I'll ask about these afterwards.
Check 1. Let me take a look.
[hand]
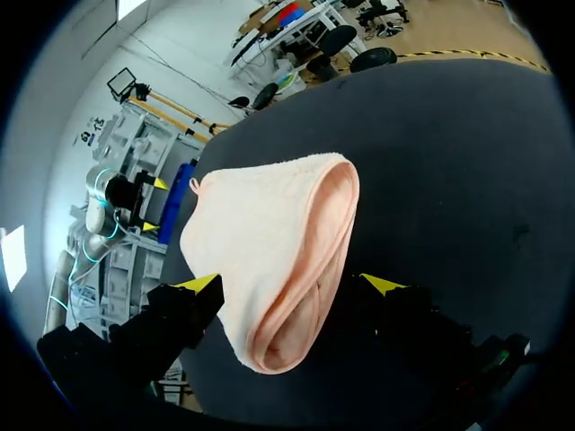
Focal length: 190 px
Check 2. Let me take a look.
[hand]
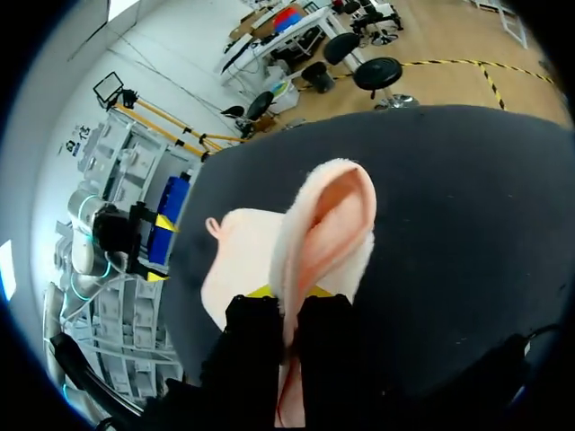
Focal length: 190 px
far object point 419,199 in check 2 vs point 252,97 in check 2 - Point 252,97 in check 2.
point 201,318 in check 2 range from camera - 34 centimeters.
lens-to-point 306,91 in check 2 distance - 174 centimeters.
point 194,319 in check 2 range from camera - 36 centimeters.
